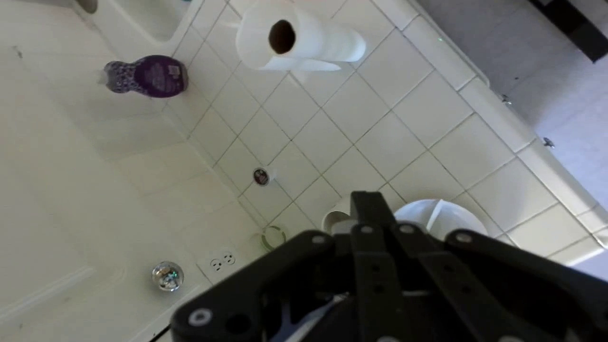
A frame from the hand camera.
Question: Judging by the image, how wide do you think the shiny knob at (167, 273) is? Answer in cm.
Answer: 3

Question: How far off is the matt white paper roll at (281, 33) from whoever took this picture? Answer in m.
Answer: 0.49

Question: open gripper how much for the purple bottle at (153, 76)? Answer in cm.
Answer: 8

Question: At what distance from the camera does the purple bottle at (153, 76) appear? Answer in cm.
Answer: 84

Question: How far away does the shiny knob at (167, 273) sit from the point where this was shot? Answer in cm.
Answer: 35

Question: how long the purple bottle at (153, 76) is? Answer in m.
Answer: 0.21

